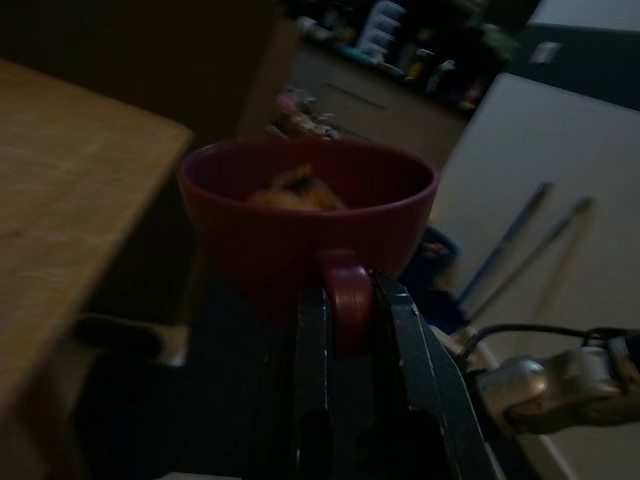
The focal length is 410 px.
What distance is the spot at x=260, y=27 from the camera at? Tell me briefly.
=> Depth: 837 millimetres.
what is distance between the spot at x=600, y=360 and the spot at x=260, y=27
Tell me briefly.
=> The distance is about 817 millimetres.
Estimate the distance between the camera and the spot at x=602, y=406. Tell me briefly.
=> Looks like 344 millimetres.
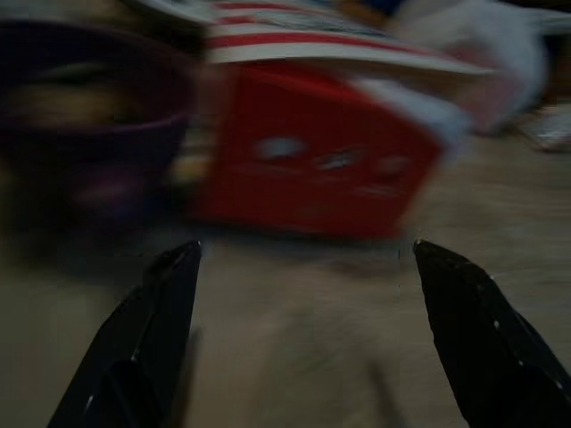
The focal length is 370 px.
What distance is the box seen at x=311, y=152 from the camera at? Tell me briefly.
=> Depth: 168 millimetres.
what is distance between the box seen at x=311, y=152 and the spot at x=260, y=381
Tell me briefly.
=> The distance is about 102 millimetres.
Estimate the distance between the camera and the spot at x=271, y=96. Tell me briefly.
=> Looks like 145 millimetres.
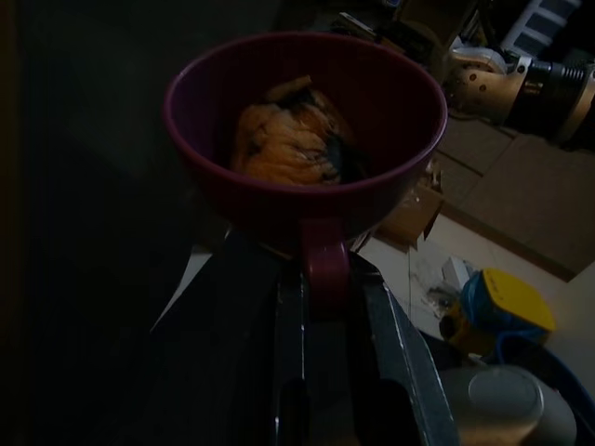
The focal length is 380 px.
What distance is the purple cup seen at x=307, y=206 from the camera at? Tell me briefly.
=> Depth: 102 millimetres.
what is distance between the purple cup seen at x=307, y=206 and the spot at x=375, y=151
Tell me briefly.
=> The distance is about 74 millimetres.
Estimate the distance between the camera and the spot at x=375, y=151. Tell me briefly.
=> Looks like 163 millimetres.
